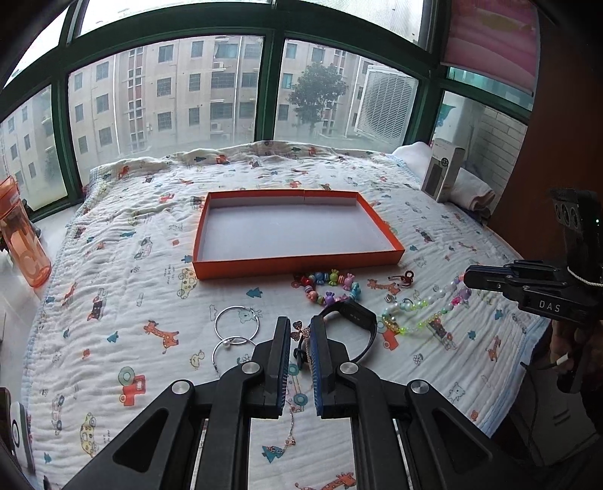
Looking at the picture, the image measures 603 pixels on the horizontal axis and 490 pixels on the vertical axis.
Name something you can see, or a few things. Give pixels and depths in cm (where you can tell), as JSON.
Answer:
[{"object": "orange water bottle", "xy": [23, 234]}, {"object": "black wristband", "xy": [352, 324], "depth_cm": 25.9}, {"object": "pastel bead chain", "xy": [422, 313]}, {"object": "thin butterfly necklace", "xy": [302, 334]}, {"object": "grey carton", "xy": [443, 173], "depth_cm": 52.7}, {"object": "empty orange tray", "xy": [298, 270], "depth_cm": 30.6}]

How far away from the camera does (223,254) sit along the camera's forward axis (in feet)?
1.05

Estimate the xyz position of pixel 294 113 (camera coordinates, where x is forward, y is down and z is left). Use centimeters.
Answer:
(59.9, -45.0, 2.4)

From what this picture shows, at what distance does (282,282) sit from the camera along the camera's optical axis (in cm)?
29.6

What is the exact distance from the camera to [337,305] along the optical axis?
0.844 ft

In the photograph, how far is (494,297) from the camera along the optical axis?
12.26 inches

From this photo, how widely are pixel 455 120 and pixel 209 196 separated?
1145 mm

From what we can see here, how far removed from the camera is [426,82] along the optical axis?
601 mm

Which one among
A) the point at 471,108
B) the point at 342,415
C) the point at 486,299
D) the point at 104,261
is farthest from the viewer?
the point at 471,108

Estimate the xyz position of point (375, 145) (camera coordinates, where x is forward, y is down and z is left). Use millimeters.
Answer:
(788, -454, -283)

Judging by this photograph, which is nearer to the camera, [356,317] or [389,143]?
[356,317]

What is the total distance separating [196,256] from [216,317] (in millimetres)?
90

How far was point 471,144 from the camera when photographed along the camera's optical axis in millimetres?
866

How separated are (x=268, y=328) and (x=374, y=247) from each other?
22.5 centimetres

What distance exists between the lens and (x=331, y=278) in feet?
0.99

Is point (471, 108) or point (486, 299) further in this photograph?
point (471, 108)

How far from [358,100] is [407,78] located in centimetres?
26.9

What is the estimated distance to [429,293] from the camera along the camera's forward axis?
1.014 ft
